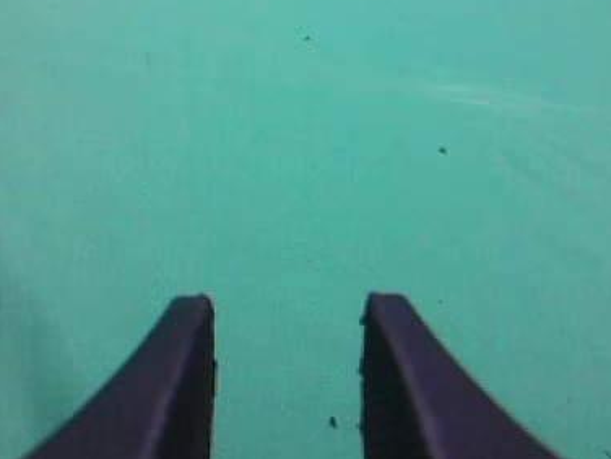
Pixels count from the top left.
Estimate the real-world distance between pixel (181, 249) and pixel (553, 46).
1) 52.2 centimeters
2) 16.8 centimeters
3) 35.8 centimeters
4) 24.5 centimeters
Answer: 4
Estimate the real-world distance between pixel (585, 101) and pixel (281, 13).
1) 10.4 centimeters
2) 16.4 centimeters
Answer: 2
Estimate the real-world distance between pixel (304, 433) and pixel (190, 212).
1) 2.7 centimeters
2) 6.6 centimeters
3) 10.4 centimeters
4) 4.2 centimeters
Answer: 3
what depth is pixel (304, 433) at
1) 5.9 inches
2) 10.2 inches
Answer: 2
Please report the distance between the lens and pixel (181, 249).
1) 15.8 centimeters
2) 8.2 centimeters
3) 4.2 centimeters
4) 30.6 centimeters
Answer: 4
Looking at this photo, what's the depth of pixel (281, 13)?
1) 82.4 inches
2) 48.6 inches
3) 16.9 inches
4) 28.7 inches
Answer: 3
